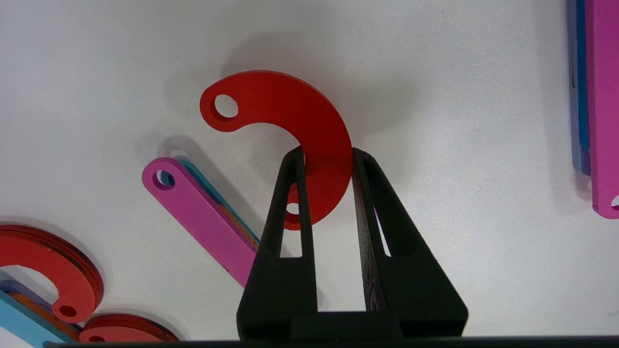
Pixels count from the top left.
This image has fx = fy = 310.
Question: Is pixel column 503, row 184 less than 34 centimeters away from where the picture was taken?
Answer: yes

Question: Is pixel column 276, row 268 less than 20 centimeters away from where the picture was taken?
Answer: yes

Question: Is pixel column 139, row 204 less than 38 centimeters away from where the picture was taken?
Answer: yes

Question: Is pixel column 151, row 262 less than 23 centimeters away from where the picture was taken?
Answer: yes

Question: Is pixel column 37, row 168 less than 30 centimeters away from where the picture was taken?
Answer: yes

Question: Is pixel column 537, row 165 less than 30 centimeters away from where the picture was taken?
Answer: yes

